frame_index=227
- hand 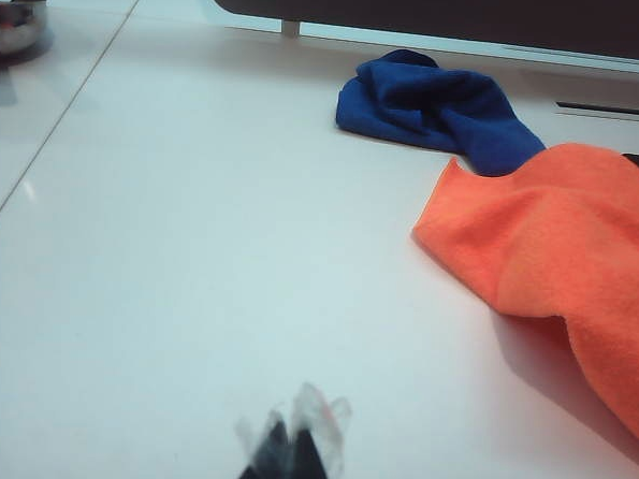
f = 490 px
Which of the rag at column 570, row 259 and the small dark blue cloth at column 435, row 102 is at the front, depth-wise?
The rag, by the look of it.
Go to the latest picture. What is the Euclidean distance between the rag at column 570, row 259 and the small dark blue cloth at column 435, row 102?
The distance is about 26.1 cm.
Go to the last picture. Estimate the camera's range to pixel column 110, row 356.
It's roughly 26.9 cm from the lens.
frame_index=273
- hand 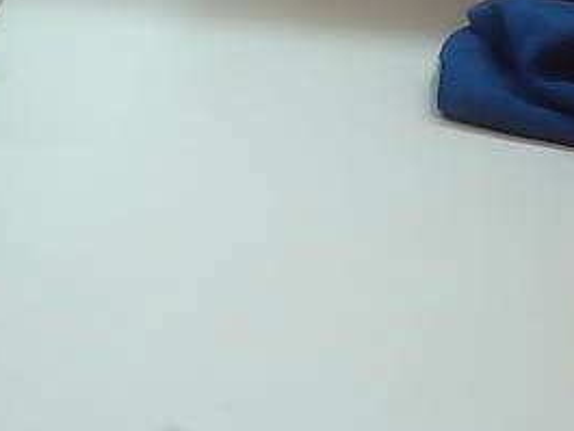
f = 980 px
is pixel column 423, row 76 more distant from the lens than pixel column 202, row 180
yes
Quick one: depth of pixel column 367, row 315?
I'd estimate 36.2 cm.
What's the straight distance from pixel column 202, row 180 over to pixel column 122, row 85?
Around 9.5 cm.
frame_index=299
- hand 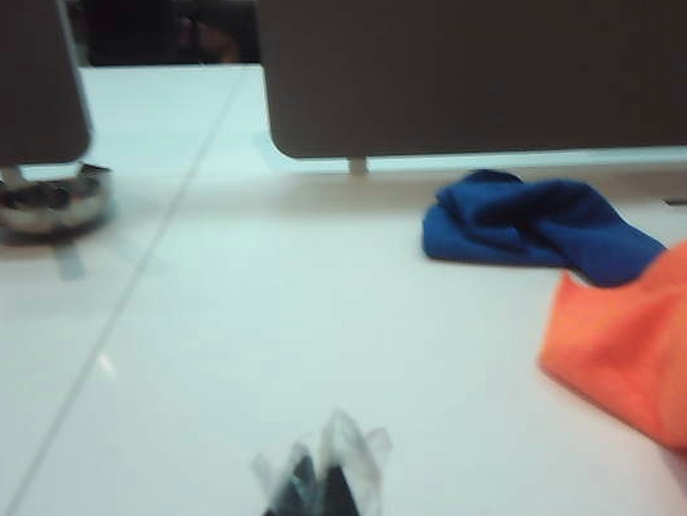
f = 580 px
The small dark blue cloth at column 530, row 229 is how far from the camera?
Around 50.4 cm.
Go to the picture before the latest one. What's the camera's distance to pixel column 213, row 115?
I'd estimate 47.5 cm.
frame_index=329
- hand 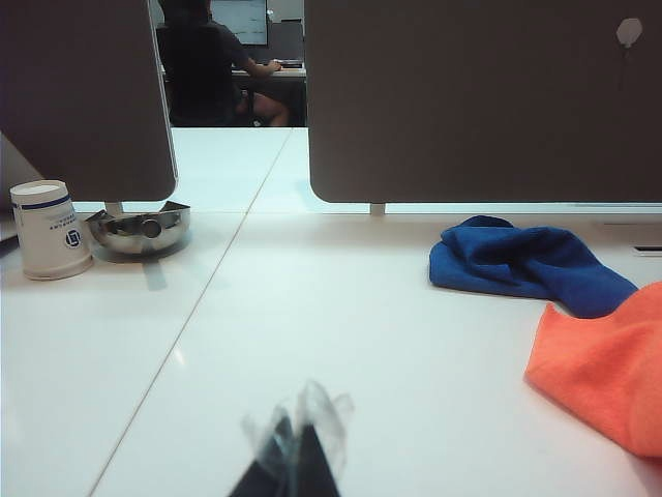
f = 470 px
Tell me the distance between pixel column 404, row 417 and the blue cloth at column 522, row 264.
approx 24.7 cm
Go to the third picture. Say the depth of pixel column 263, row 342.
40.9 cm from the camera.
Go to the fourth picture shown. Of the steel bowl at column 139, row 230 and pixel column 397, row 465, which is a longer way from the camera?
The steel bowl at column 139, row 230 is further away.
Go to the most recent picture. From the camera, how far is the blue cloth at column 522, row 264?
50.2 cm from the camera.
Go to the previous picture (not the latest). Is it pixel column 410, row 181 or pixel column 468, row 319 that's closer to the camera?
Pixel column 468, row 319, by the look of it.
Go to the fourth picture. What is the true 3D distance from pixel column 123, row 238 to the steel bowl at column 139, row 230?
Looks like 2.0 cm.
